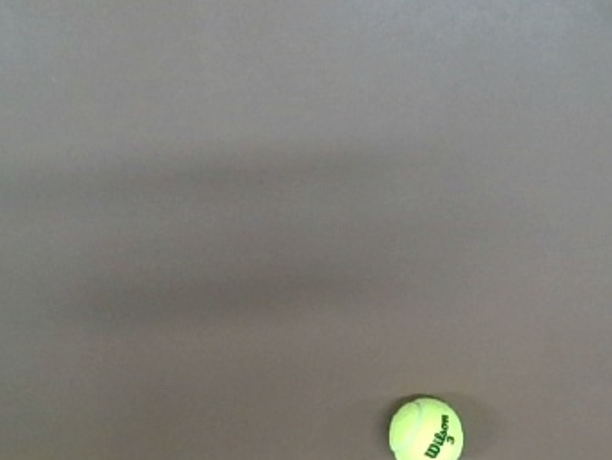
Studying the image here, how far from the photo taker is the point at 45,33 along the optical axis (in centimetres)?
61.0

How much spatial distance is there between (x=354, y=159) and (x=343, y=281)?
0.11 m

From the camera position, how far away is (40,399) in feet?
2.31

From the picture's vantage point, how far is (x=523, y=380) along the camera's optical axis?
25.02 inches

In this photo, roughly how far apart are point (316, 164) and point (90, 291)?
0.809ft

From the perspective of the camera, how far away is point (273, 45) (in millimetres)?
587

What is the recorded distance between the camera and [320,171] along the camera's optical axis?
0.61 meters

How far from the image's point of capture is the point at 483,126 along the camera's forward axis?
1.908 feet

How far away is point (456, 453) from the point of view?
0.61 meters

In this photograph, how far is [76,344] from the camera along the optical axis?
0.68 metres

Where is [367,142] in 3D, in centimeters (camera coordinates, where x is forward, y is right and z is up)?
(59.8, 5.3, 7.5)

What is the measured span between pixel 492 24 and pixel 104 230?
38.6 cm

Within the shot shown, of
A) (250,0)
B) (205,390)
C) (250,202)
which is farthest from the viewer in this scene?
(205,390)

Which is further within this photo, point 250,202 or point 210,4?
point 250,202

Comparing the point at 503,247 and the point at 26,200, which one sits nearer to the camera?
the point at 503,247

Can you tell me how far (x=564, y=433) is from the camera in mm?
644

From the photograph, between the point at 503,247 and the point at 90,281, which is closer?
the point at 503,247

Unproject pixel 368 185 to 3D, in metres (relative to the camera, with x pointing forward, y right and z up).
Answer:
(0.608, 0.056, 0.038)

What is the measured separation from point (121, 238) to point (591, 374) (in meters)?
0.45

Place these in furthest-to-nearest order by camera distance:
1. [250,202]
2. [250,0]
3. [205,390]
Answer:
[205,390] → [250,202] → [250,0]

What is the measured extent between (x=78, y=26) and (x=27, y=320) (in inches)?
11.00

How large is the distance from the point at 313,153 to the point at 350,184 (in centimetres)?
4.2

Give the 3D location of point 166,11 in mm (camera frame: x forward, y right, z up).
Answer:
(592, -116, 182)
